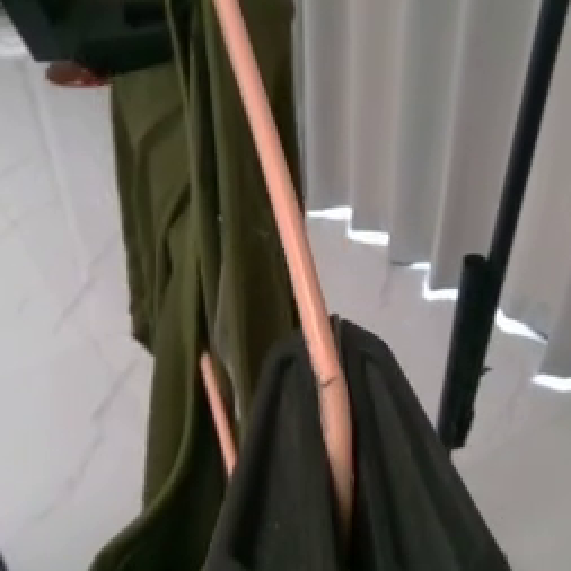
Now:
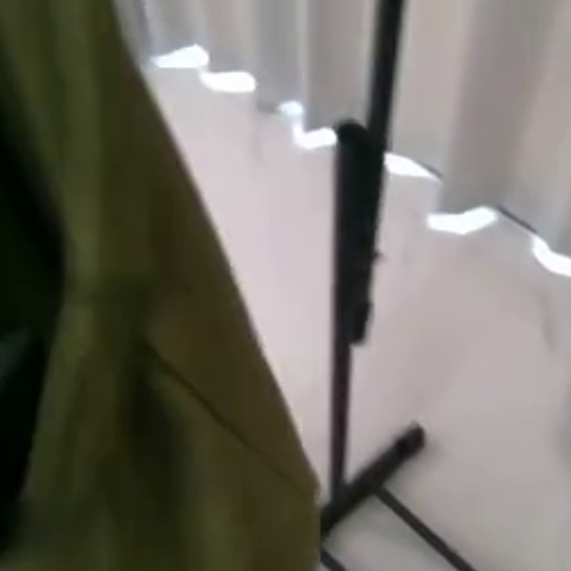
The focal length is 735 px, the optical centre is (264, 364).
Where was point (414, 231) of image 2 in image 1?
[520, 383]
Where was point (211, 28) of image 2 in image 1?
[360, 192]
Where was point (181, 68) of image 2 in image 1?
[328, 219]
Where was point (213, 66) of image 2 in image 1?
[356, 223]
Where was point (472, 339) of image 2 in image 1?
[563, 488]
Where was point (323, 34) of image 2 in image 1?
[459, 206]
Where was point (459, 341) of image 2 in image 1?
[550, 488]
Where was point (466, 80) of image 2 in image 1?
out of view
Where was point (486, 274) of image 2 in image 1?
out of view
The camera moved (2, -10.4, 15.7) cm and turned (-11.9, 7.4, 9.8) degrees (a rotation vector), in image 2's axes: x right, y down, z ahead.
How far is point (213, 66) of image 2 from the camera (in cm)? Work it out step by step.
Match in image 1: (356, 223)
Lens distortion: small
Corrected for the turn = (356, 223) rotated by (11.9, -7.4, -9.8) degrees = (223, 51)
Parallax in y = 51 - 66 = -15 px
Pixels from centre = 51 - 364 = -313 px
Depth = (focal length * move down - pixels from centre * move ahead) / parallax = (735 * (-10.4) - (-313) * 15.7) / (-15) = (-7644 - (-4914.1)) / (-15) = -2729.9 / (-15) = 182.0 cm
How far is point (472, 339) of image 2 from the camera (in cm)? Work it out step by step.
Match in image 1: (563, 488)
Lens distortion: small
Corrected for the turn = (563, 488) rotated by (11.9, -7.4, -9.8) degrees = (459, 291)
Parallax in y = 291 - 339 = -48 px
Pixels from centre = 291 - 364 = -73 px
Depth = (focal length * move down - pixels from centre * move ahead) / parallax = (735 * (-10.4) - (-73) * 15.7) / (-48) = (-7644 - (-1146.1)) / (-48) = -6497.9 / (-48) = 135.4 cm
